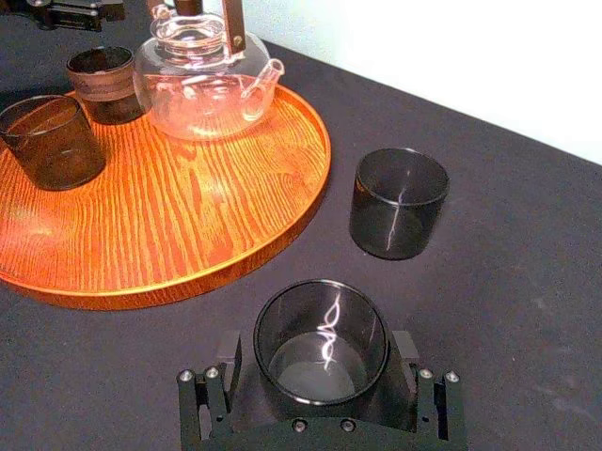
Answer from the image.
From where the picture was taken, the spot at (389, 211) is about 243 millimeters away.
From where the picture was taken, the spot at (198, 174) is about 343 millimeters away.
From where the picture was taken, the spot at (13, 130) is about 314 millimeters away.
From where the picture was taken, the spot at (199, 337) is about 237 millimeters away.
From where the picture was taken, the spot at (510, 296) is about 256 millimeters away.
